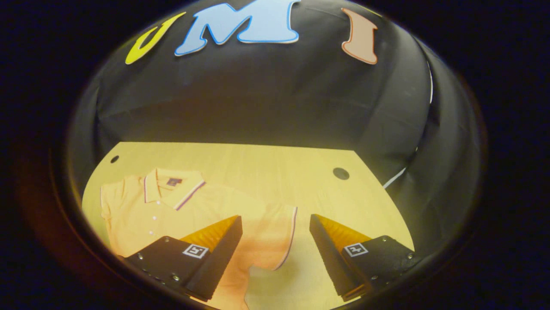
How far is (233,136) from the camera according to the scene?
44.2 centimetres

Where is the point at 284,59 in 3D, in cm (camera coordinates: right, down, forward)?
(2.4, -29.9, 27.4)

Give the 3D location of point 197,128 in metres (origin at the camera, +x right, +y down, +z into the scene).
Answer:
(-0.268, -0.116, 0.407)

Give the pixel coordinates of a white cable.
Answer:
(395, 178)

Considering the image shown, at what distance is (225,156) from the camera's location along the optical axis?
1.319 ft

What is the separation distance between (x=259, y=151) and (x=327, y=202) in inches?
10.72

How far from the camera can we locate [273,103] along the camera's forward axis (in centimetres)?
37.2

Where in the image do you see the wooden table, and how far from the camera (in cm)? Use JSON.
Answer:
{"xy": [266, 172], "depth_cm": 36.1}

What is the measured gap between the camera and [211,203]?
247 millimetres

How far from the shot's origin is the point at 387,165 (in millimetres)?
412

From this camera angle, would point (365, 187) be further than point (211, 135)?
No

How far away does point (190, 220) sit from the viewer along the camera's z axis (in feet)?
0.659

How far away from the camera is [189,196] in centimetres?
24.7

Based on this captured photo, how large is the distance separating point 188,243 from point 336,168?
1.358 feet

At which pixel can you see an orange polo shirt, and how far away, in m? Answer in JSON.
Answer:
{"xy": [180, 215], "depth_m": 0.204}

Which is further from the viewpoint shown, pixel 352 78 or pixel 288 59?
pixel 352 78

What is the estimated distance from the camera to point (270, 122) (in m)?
0.416

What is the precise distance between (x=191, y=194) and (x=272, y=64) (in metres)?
0.415

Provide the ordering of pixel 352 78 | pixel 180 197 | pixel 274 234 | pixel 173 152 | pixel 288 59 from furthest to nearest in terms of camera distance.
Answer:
1. pixel 173 152
2. pixel 352 78
3. pixel 288 59
4. pixel 180 197
5. pixel 274 234

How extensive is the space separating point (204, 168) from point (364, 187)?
45.3 centimetres
